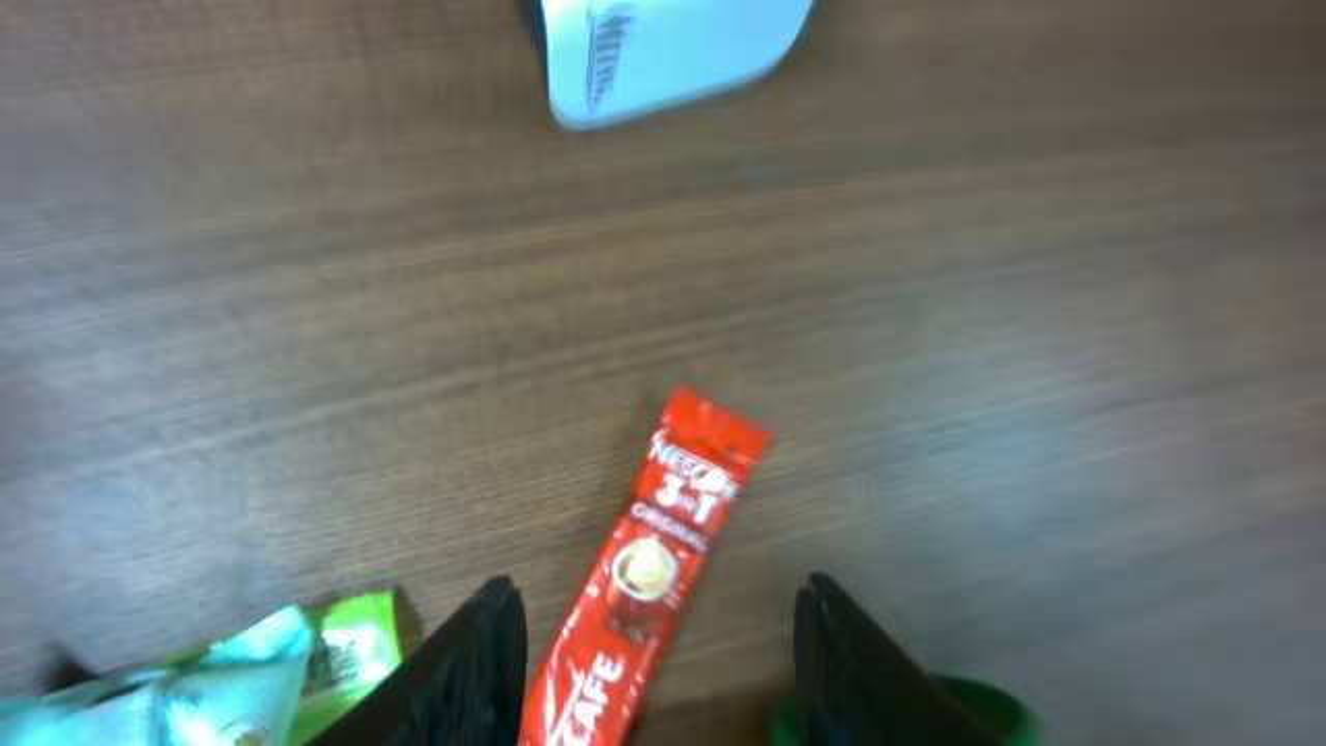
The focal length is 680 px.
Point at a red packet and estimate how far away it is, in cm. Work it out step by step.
Position in the image: (707, 446)
Edges: (594, 562), (682, 605)
Size in the image = sqrt((682 - 594)**2 + (605 - 562)**2) = 98 px
Physical size ~ 2.8 cm
Depth = focal length * physical size / size in the image = 680 * 2.8 / 98 = 19.4 cm
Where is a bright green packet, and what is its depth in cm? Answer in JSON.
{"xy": [357, 641], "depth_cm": 17.9}
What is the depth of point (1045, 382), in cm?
24.6
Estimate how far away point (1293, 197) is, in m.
0.285
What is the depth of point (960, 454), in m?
0.234
